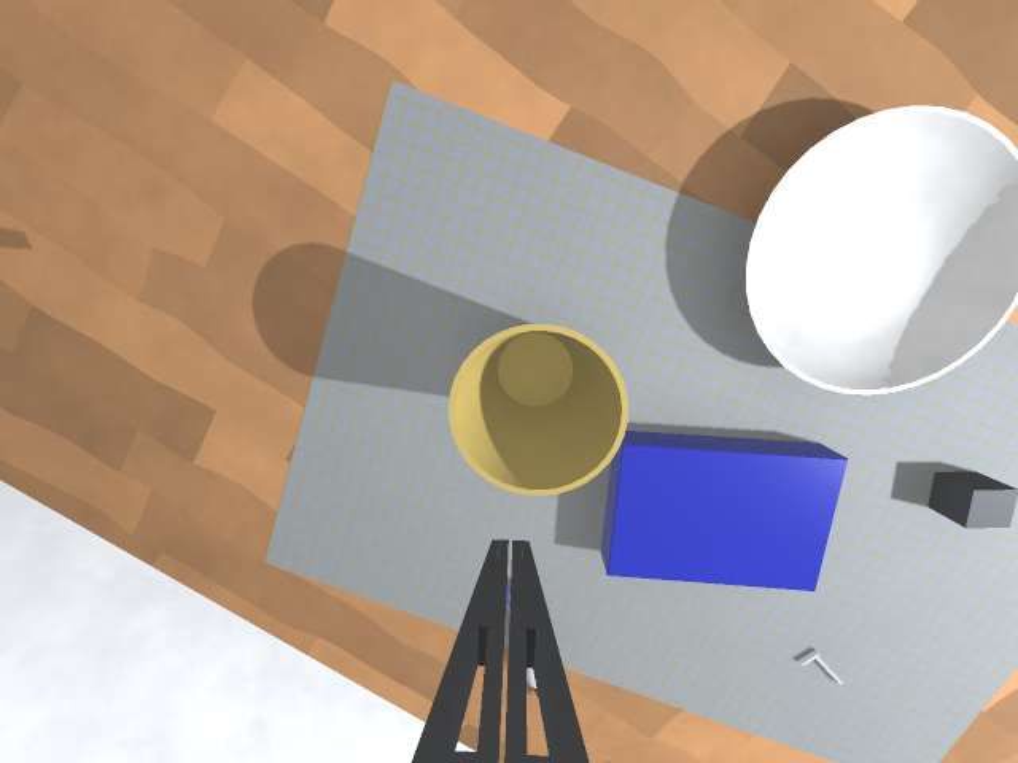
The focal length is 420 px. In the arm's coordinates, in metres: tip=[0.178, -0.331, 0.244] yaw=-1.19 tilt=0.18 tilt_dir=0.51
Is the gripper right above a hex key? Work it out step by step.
Hex key: pixel (823, 663)
Spot straight below the gripper: (524, 371)
Offset right in the image ≈ 0.246 m
Offset up in the image ≈ -0.227 m
Image right, in the arm's axes = (cos(yaw), sin(yaw)) = (cos(-1.19), sin(-1.19)) = (0.372, -0.928)
Image up, in the arm's axes = (-sin(yaw), cos(yaw)) = (0.928, 0.372)
Move = offset right · image right + offset up · image up = 0.246 · (0.372, -0.928) + (-0.227) · (0.928, 0.372) = (-0.119, -0.313) m
New position = tip + move = (0.178, -0.331) + (-0.119, -0.313) = (0.059, -0.644) m
Length of the move = √((-0.119)² + (-0.313)²) = 0.335 m
Lined up (within 0.02 m)? 0.335 ≥ 0.02, so no
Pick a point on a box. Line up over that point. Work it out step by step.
Box: pixel (721, 509)
Spot straight below the gripper: (524, 371)
Offset right in the image ≈ 0.137 m
Offset up in the image ≈ -0.084 m
Image right, in the arm's axes = (cos(yaw), sin(yaw)) = (cos(-1.19), sin(-1.19)) = (0.372, -0.928)
Image up, in the arm's axes = (-sin(yaw), cos(yaw)) = (0.928, 0.372)
Move = offset right · image right + offset up · image up = 0.137 · (0.372, -0.928) + (-0.084) · (0.928, 0.372) = (-0.027, -0.158) m
New position = tip + move = (0.178, -0.331) + (-0.027, -0.158) = (0.151, -0.489) m
Length of the move = √((-0.027)² + (-0.158)²) = 0.160 m
Lined up to begin with (within 0.02 m)? 0.160 ≥ 0.02, so no
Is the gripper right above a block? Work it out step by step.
Block: pixel (972, 499)
Spot straight below the gripper: (524, 371)
Offset right in the image ≈ 0.296 m
Offset up in the image ≈ -0.068 m
Image right, in the arm's axes = (cos(yaw), sin(yaw)) = (cos(-1.19), sin(-1.19)) = (0.372, -0.928)
Image up, in the arm's axes = (-sin(yaw), cos(yaw)) = (0.928, 0.372)
Move = offset right · image right + offset up · image up = 0.296 · (0.372, -0.928) + (-0.068) · (0.928, 0.372) = (0.047, -0.300) m
New position = tip + move = (0.178, -0.331) + (0.047, -0.300) = (0.225, -0.631) m
Length of the move = √(0.047² + (-0.300)²) = 0.304 m
Lined up (within 0.02 m)? 0.304 ≥ 0.02, so no
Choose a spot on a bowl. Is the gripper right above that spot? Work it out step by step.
Bowl: pixel (888, 250)
Spot straight below the gripper: (524, 371)
Offset right in the image ≈ 0.226 m
Offset up in the image ≈ 0.087 m
Image right, in the arm's axes = (cos(yaw), sin(yaw)) = (cos(-1.19), sin(-1.19)) = (0.372, -0.928)
Image up, in the arm's axes = (-sin(yaw), cos(yaw)) = (0.928, 0.372)
Move = offset right · image right + offset up · image up = 0.226 · (0.372, -0.928) + 0.087 · (0.928, 0.372) = (0.165, -0.177) m
New position = tip + move = (0.178, -0.331) + (0.165, -0.177) = (0.343, -0.508) m
Length of the move = √(0.165² + (-0.177)²) = 0.242 m
Lined up (within 0.02 m)? 0.242 ≥ 0.02, so no
